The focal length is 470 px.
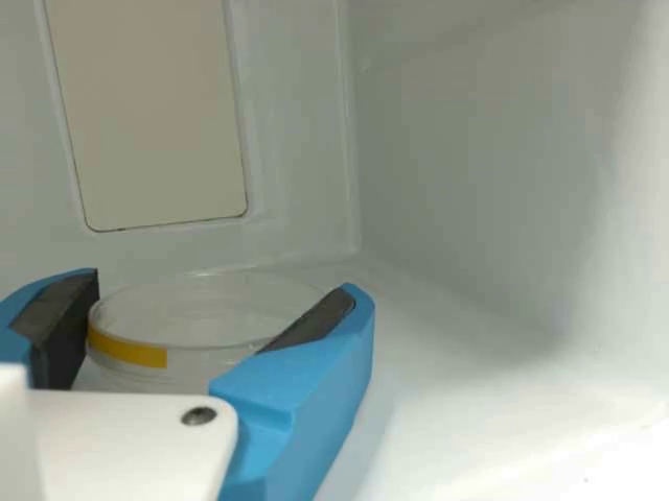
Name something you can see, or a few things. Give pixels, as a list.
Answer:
- petri dish [199, 312]

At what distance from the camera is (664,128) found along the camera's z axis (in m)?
0.12

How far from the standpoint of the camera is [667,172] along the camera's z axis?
0.12 m

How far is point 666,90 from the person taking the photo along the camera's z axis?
120mm
